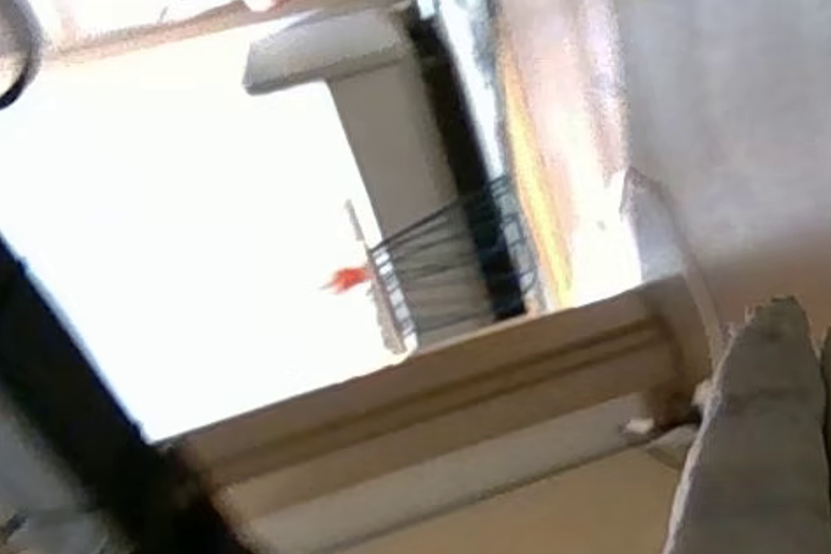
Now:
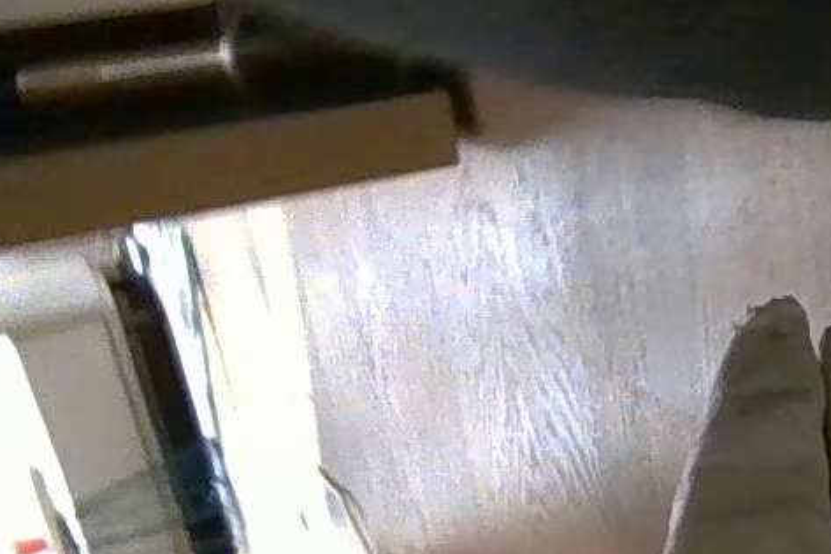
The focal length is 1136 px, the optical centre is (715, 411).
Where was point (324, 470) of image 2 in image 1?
[635, 171]
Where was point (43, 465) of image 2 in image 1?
[355, 199]
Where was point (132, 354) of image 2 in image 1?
[427, 97]
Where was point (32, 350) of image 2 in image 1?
[343, 93]
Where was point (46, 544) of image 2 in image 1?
[361, 273]
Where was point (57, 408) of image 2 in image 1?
[364, 149]
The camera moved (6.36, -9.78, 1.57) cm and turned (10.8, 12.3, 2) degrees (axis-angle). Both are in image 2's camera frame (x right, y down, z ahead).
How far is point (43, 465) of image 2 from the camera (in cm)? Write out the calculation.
Match in image 1: (355, 199)
Lens distortion: too large to triangulate
Depth ≈ 291.6 cm
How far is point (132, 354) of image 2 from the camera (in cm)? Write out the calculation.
Match in image 1: (427, 97)
Lens distortion: small
Without the rotation = (427, 97) rotated by (-10.8, -12.3, -2) degrees = (155, 318)
Disparity in y = 318 − 354 = -36 px
Pixels from centre = 318 − 411 = -93 px
Depth = (focal length × move down − pixels from centre × move ahead) / disparity = (1136 × (-9.78) − (-93) × 1.57) / (-36) = (-11110.08 − (-146.01)) / (-36) = -10964.07 / (-36) = 304.6 cm
